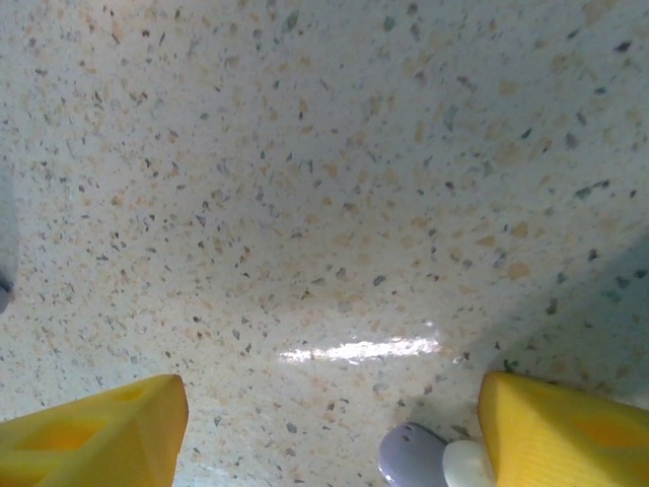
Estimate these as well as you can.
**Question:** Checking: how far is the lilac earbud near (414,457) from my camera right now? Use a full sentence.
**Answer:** From the viewpoint of this photo, the lilac earbud near (414,457) is 101 mm away.

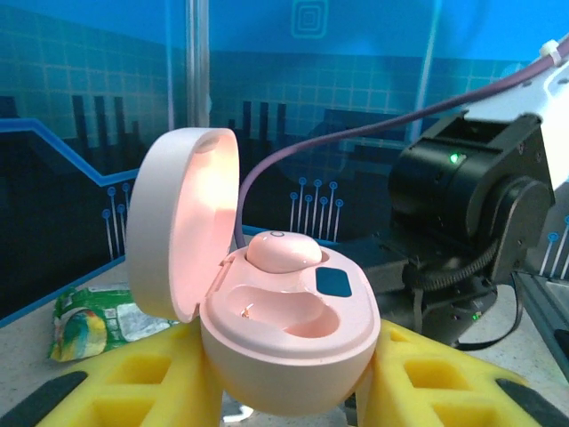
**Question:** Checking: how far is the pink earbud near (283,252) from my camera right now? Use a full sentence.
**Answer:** From the viewpoint of this photo, the pink earbud near (283,252) is 90 mm away.

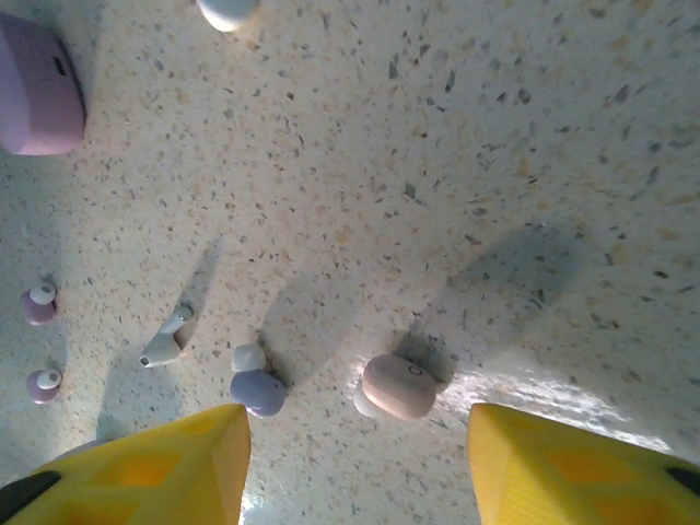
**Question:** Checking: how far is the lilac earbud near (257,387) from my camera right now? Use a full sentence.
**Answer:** From the viewpoint of this photo, the lilac earbud near (257,387) is 150 mm away.

